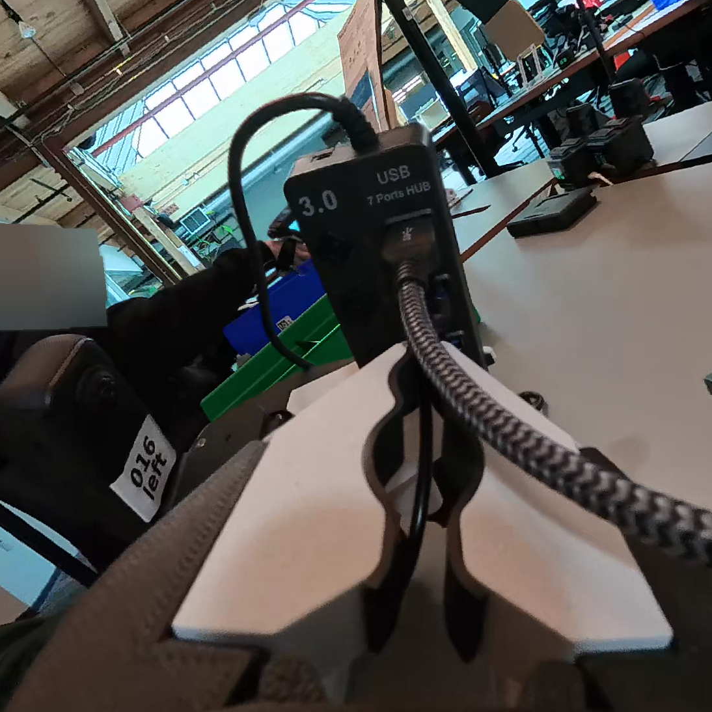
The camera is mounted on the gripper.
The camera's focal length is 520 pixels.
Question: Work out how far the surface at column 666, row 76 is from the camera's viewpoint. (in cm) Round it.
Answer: 218 cm

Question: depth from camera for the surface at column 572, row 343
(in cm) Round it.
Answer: 39 cm

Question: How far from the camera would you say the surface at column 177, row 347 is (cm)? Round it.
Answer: 96 cm

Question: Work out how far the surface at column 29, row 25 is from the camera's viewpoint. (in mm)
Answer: 4973 mm

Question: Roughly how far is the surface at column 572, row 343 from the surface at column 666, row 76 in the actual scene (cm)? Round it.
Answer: 247 cm

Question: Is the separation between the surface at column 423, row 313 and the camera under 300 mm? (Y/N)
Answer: Y

